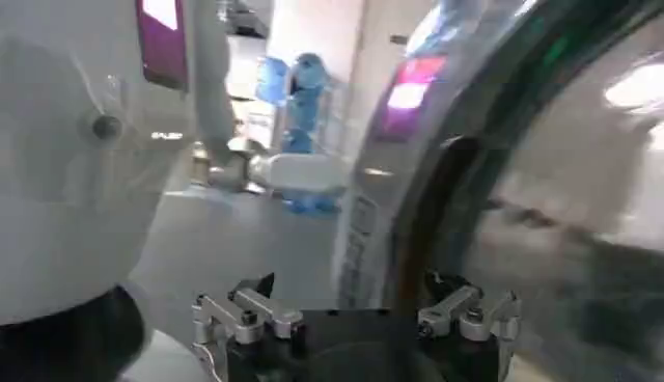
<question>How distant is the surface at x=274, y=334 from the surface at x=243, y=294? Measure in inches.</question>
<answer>Roughly 1.1 in.</answer>
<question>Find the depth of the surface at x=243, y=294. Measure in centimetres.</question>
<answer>Roughly 15.0 cm.</answer>
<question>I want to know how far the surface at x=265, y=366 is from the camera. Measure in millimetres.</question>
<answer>Roughly 119 mm.</answer>
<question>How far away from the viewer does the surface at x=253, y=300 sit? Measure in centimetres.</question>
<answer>Roughly 14.4 cm.</answer>
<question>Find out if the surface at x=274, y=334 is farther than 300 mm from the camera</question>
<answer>No.</answer>
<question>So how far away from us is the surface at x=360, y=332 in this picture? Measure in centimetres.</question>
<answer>Roughly 14.0 cm.</answer>
